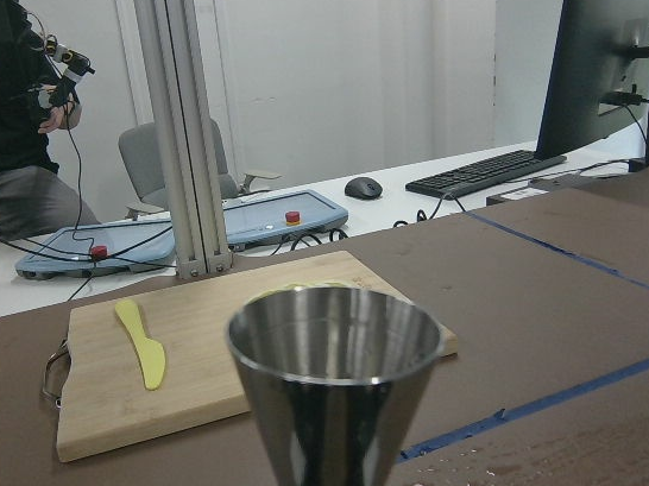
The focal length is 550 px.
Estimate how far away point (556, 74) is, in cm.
89.3
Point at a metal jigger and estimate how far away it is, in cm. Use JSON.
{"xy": [335, 360], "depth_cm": 17.4}
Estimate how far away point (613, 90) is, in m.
1.04
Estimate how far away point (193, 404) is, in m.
0.42
